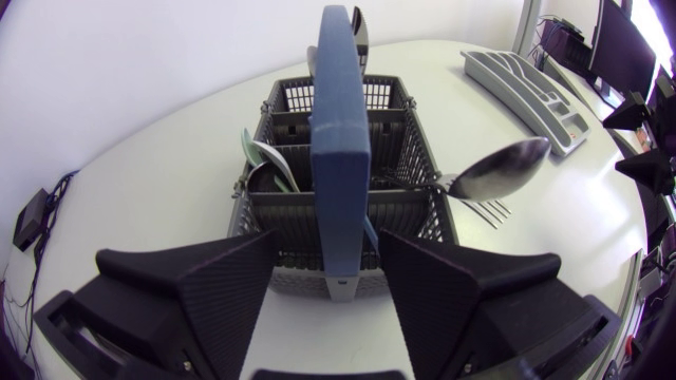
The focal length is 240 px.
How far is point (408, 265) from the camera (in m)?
0.077
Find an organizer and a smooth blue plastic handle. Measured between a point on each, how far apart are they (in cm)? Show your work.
Organizer: pixel (407, 211), depth ≈ 18.0 cm
Smooth blue plastic handle: pixel (341, 146), depth ≈ 6.2 cm
Offset in the image plane ≈ 7.0 cm
Depth offset = 18.0 − 6.2 = 11.8 cm
Distance = √(offset in the image plane² + depth offset²) = √(7.0² + 11.8²) = 13.7 cm
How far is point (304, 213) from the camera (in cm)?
18.4
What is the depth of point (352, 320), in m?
0.205
